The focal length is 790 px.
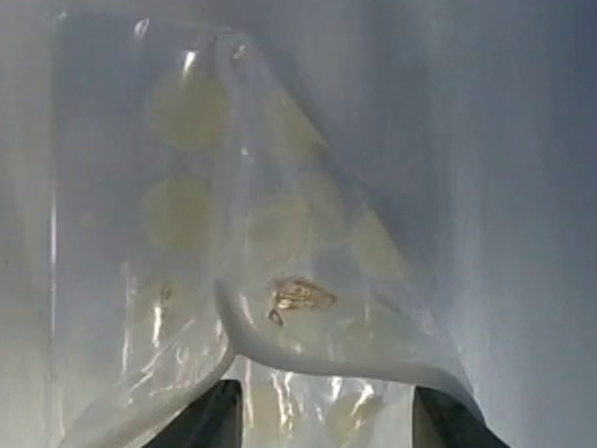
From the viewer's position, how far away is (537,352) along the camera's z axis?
19.4 cm

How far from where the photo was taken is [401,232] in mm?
189

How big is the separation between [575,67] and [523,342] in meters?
0.067

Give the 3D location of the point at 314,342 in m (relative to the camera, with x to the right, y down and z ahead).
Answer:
(0.004, 0.029, 0.191)

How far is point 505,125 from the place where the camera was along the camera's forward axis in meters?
0.181

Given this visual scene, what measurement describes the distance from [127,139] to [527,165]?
0.093 metres

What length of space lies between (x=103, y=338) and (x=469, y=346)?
0.092 meters

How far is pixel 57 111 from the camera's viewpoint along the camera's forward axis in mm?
186

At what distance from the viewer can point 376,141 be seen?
0.184m

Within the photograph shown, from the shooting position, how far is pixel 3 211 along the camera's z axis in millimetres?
193

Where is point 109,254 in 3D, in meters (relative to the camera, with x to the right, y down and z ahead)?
(-0.046, 0.008, 0.194)

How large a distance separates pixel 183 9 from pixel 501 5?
0.229ft

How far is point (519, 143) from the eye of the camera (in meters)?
0.182

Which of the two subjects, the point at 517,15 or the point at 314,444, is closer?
the point at 517,15

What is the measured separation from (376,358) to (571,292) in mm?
50

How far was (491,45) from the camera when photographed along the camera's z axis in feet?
0.583

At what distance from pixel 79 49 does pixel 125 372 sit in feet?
0.259

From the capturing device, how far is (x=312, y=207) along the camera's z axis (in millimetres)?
186

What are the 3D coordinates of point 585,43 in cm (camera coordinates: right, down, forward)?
(6.4, -4.0, 17.6)
